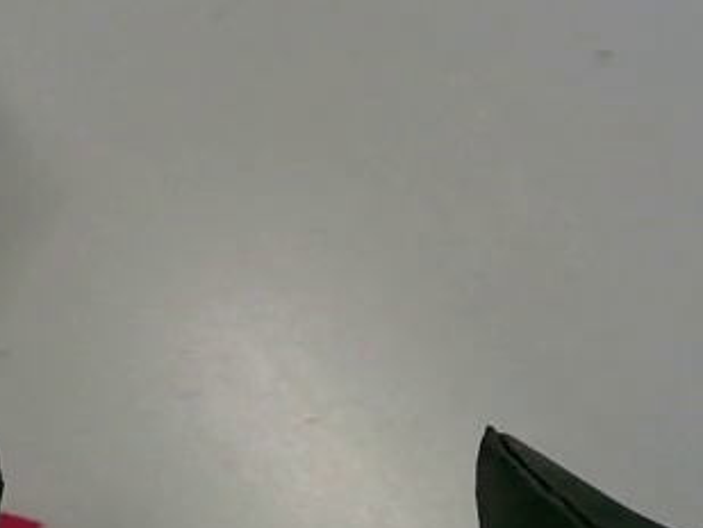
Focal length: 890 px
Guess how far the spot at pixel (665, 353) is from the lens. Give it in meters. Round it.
0.42m.
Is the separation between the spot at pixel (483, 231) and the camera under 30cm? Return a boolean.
False
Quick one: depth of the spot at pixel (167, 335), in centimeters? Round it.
38cm.
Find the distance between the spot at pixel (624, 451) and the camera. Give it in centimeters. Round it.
40cm.
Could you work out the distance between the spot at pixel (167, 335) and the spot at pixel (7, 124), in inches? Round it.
5in.
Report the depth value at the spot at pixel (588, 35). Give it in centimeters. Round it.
47cm.
